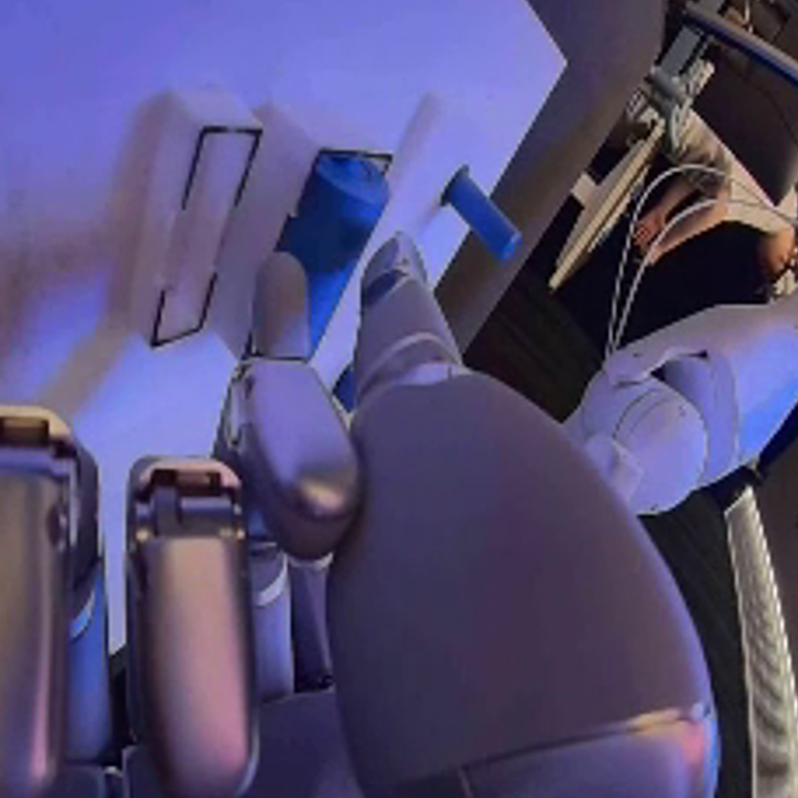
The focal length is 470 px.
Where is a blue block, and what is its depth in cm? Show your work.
Position in the image: (334, 222)
Opposite edges: (284, 224), (357, 257)
Size in the image = √((357 − 284)² + (257 − 224)²) = 80 px
True size ≈ 2.2 cm
Distance = focal length × true size / size in the image = 470 × 2.2 / 80 = 12.9 cm
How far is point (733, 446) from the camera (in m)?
0.311
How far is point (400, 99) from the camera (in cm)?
15.8
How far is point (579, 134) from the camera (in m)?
0.422
